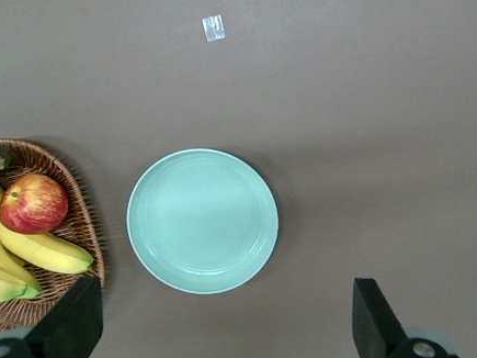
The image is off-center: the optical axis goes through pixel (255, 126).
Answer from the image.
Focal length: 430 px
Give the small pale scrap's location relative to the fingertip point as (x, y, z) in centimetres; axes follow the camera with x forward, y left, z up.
(38.2, 4.3, 18.7)
